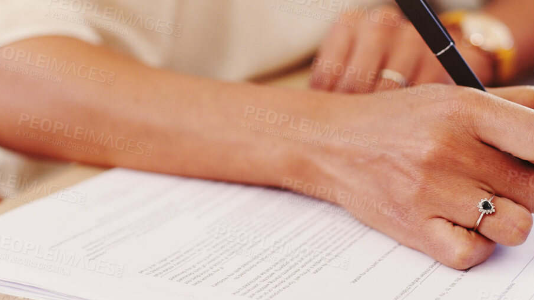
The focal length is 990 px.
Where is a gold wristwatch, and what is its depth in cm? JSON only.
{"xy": [486, 37], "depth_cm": 56.8}
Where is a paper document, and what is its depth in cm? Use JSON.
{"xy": [371, 279], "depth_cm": 37.0}
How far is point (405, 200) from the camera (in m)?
0.400
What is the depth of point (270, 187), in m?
0.447
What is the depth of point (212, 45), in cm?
63.9
